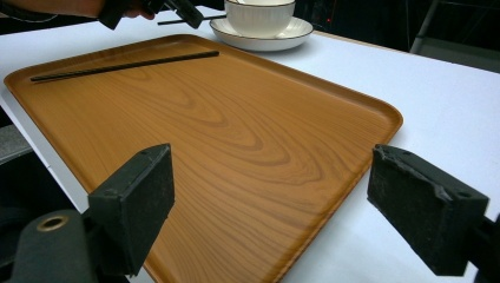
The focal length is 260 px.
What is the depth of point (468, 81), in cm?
35.8
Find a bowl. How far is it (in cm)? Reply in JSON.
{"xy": [260, 18], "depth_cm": 38.6}
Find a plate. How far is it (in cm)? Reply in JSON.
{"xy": [293, 38], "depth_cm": 39.3}
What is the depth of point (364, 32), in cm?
166.6
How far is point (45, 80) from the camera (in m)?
0.309
